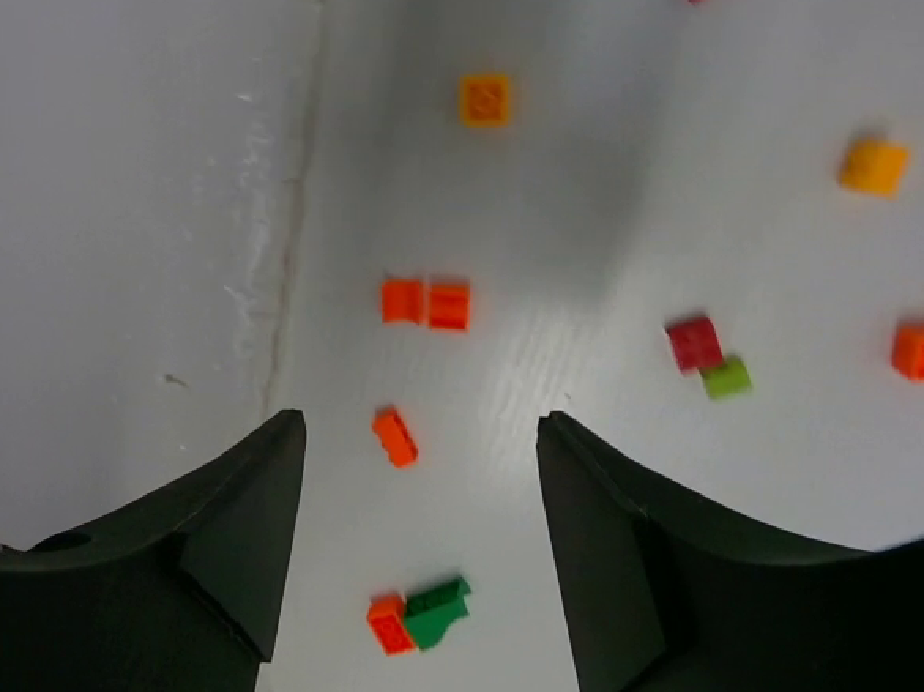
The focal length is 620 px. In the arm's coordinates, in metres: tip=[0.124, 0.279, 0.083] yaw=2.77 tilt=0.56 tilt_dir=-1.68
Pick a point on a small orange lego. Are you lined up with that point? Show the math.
Small orange lego: at (390, 427)
Spot straight below the gripper: (461, 316)
Offset right in the picture ~ -0.029 m
Offset up in the picture ~ -0.051 m
Picture right, in the arm's axes = (cos(yaw), sin(yaw)) = (cos(2.77), sin(2.77)) = (-0.932, 0.363)
Picture up, in the arm's axes = (-sin(yaw), cos(yaw)) = (-0.363, -0.932)
Move = offset right * picture right + offset up * picture up = -0.029 * (-0.932, 0.363) + (-0.051) * (-0.363, -0.932) = (0.046, 0.037) m
Goal = tip + move = (0.124, 0.279) + (0.046, 0.037) = (0.170, 0.316) m
Distance to move = sqrt(0.046**2 + 0.037**2) = 0.059 m
Lined up (within 0.02 m)? 0.059 >= 0.02, so no
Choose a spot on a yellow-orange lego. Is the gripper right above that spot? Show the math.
Yellow-orange lego: at (484, 92)
Spot straight below the gripper: (461, 316)
Offset right in the picture ~ 0.007 m
Offset up in the picture ~ 0.080 m
Picture right, in the arm's axes = (cos(yaw), sin(yaw)) = (cos(2.77), sin(2.77)) = (-0.932, 0.363)
Picture up, in the arm's axes = (-sin(yaw), cos(yaw)) = (-0.363, -0.932)
Move = offset right * picture right + offset up * picture up = 0.007 * (-0.932, 0.363) + 0.080 * (-0.363, -0.932) = (-0.036, -0.072) m
Goal = tip + move = (0.124, 0.279) + (-0.036, -0.072) = (0.088, 0.207) m
Distance to move = sqrt((-0.036)**2 + (-0.072)**2) = 0.080 m
Lined up (within 0.02 m)? 0.080 >= 0.02, so no
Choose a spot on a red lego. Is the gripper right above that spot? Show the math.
Red lego: at (697, 352)
Spot straight below the gripper: (461, 316)
Offset right in the picture ~ 0.089 m
Offset up in the picture ~ -0.011 m
Picture right, in the arm's axes = (cos(yaw), sin(yaw)) = (cos(2.77), sin(2.77)) = (-0.932, 0.363)
Picture up, in the arm's axes = (-sin(yaw), cos(yaw)) = (-0.363, -0.932)
Move = offset right * picture right + offset up * picture up = 0.089 * (-0.932, 0.363) + (-0.011) * (-0.363, -0.932) = (-0.079, 0.043) m
Goal = tip + move = (0.124, 0.279) + (-0.079, 0.043) = (0.045, 0.322) m
Distance to move = sqrt((-0.079)**2 + 0.043**2) = 0.090 m
Lined up (within 0.02 m)? 0.090 >= 0.02, so no
